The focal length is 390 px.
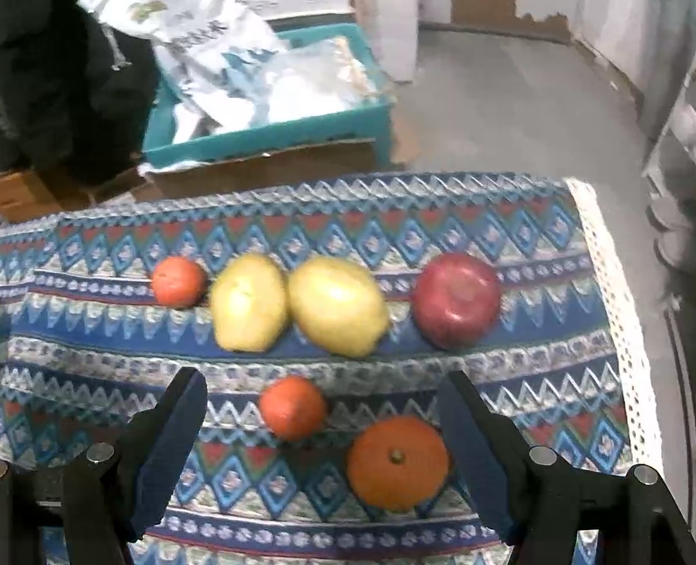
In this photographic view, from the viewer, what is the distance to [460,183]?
0.36m

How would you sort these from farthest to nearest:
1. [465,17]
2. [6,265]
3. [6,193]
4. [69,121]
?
[465,17] > [6,193] > [69,121] > [6,265]

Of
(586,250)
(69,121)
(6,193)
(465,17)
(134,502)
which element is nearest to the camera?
(134,502)

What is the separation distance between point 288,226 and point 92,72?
1.750 ft

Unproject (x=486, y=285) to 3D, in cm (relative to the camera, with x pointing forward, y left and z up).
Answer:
(26.4, -9.8, -0.2)

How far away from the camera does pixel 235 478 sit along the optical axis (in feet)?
0.85

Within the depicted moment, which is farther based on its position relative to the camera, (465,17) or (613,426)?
(465,17)

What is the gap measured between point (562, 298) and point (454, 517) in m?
0.20

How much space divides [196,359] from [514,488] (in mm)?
294

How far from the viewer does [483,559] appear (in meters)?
0.21

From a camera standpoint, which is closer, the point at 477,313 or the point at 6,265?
the point at 477,313

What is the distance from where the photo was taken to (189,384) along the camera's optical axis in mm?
99

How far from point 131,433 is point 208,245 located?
0.29m

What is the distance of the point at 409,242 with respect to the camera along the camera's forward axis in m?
0.35

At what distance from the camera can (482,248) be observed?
0.34 m

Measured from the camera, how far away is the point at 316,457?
10.51 inches

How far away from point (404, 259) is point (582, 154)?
0.92m

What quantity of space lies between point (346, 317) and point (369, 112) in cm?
32.3

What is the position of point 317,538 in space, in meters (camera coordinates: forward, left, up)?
(0.228, 0.018, -0.178)

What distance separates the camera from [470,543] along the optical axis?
0.22m

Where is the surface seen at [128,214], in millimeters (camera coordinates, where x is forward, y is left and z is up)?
(366, 233, 72)

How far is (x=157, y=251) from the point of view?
353 millimetres
